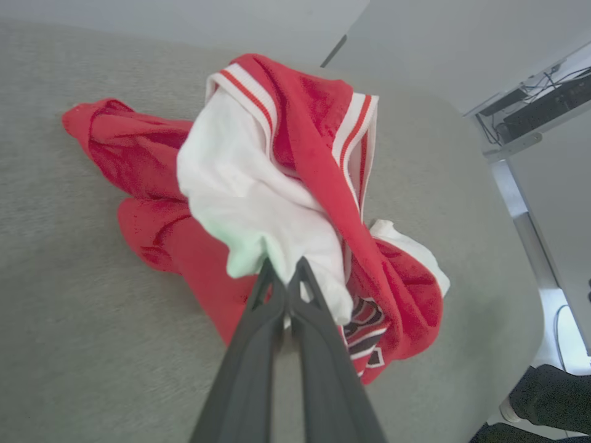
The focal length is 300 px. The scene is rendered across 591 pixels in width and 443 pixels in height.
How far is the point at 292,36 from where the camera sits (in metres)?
0.501

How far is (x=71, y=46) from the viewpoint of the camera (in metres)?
0.229

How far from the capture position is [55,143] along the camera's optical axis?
0.196 metres

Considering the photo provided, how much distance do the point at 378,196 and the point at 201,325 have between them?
0.239 m

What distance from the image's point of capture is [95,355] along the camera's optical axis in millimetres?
176

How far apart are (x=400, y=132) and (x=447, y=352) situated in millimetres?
297

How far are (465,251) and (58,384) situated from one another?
0.466 meters

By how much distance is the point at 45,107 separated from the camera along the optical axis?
200mm

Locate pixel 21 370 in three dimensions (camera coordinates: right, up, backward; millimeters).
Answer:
(-149, -82, -157)

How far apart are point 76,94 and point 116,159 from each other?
71 millimetres

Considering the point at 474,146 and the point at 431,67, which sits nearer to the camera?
the point at 474,146

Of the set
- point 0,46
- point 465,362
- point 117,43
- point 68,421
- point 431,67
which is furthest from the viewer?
point 431,67

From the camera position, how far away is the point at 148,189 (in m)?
0.192

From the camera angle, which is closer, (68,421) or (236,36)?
(68,421)

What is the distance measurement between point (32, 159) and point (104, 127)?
5.2 cm

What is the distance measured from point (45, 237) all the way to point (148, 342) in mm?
91

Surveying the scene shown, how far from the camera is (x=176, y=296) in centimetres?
20.8

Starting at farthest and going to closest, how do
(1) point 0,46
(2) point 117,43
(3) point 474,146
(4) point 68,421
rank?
(3) point 474,146 → (2) point 117,43 → (1) point 0,46 → (4) point 68,421

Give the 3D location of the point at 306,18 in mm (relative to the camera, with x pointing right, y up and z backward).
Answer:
(17, 329, -471)

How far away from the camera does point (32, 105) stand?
0.197 meters

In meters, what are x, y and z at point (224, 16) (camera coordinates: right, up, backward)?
(-0.105, 0.304, -0.427)

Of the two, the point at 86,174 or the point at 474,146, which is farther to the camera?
the point at 474,146

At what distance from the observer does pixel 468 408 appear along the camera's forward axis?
35.8 centimetres
